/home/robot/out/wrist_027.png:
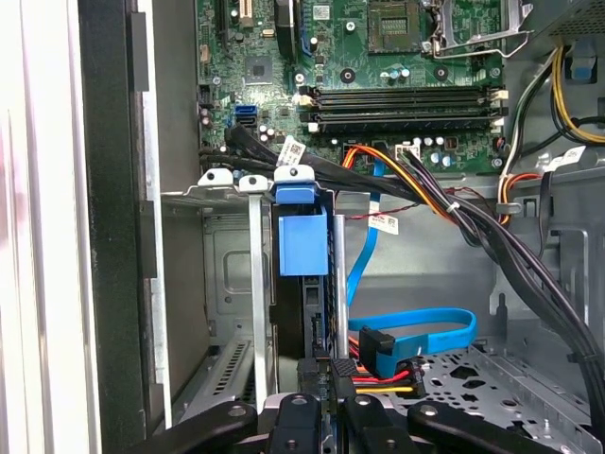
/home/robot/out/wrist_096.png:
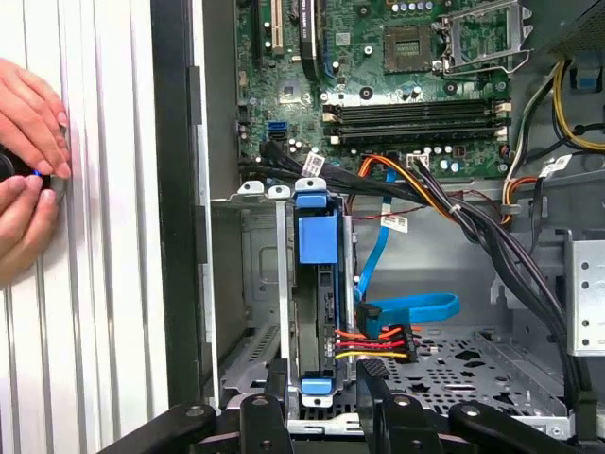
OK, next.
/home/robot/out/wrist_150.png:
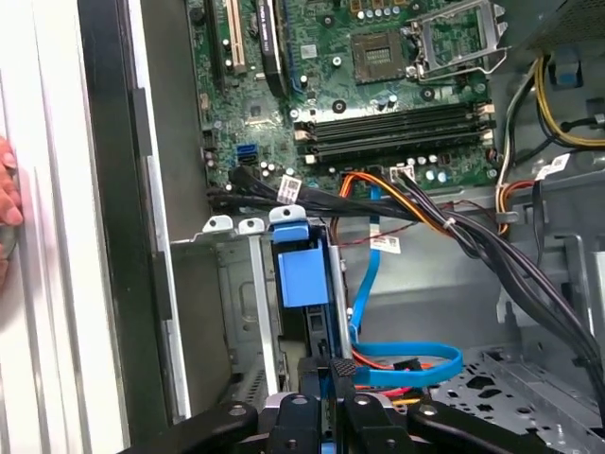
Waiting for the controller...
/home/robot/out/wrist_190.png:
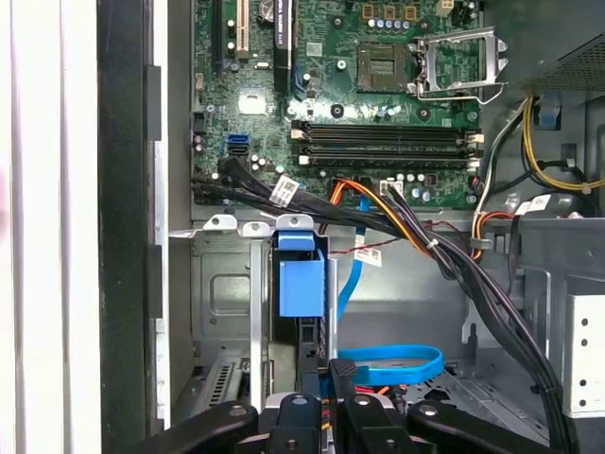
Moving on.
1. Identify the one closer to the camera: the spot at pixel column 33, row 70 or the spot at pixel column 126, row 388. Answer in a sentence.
Between the spot at pixel column 126, row 388 and the spot at pixel column 33, row 70, the nearer to the camera turns out to be the spot at pixel column 126, row 388.
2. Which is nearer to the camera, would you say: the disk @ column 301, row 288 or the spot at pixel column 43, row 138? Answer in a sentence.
Between the spot at pixel column 43, row 138 and the disk @ column 301, row 288, the nearer to the camera turns out to be the disk @ column 301, row 288.
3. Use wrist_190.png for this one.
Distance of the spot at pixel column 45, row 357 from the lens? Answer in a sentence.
From the lens, the spot at pixel column 45, row 357 is about 32.3 cm away.
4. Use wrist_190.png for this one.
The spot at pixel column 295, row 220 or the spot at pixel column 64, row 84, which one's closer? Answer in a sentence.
Comparing how far the spot at pixel column 64, row 84 and the spot at pixel column 295, row 220 are from the camera, the nearer is the spot at pixel column 295, row 220.
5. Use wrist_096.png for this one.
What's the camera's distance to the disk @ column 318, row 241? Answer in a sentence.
Seen from the camera, the disk @ column 318, row 241 lies at a depth of 21.1 cm.
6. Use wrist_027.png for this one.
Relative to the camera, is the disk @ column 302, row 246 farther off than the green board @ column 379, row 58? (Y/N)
N
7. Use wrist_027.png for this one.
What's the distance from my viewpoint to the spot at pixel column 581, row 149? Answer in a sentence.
The image puts the spot at pixel column 581, row 149 at a depth of 22.4 cm.
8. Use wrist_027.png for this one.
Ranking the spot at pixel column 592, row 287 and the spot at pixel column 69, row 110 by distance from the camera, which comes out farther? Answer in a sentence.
Out of the spot at pixel column 592, row 287 and the spot at pixel column 69, row 110, the one further from the camera is the spot at pixel column 69, row 110.
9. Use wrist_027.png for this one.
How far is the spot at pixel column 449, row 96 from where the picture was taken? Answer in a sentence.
The range from the camera to the spot at pixel column 449, row 96 is 29.3 cm.
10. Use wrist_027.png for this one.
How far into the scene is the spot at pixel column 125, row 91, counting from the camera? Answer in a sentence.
The z-distance from the camera to the spot at pixel column 125, row 91 is 14.6 cm.
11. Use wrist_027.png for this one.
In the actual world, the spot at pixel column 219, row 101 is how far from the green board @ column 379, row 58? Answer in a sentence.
The direct distance between the spot at pixel column 219, row 101 and the green board @ column 379, row 58 works out to 13.3 cm.
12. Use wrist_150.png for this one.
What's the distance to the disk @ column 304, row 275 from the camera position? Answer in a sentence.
The disk @ column 304, row 275 appears at a camera distance of 17.9 cm.
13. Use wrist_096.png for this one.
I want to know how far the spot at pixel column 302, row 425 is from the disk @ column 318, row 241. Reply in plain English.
Straight-line distance, the spot at pixel column 302, row 425 to the disk @ column 318, row 241: 10.1 cm.
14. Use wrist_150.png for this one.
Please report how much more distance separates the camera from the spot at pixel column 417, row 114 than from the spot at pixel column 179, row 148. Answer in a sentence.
Along the depth axis, the spot at pixel column 417, row 114 lies beyond the spot at pixel column 179, row 148 by 4.5 cm.
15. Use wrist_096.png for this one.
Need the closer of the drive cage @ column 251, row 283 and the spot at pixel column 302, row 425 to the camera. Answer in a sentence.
Measured from the camera, the closer of the drive cage @ column 251, row 283 and the spot at pixel column 302, row 425 is the spot at pixel column 302, row 425.
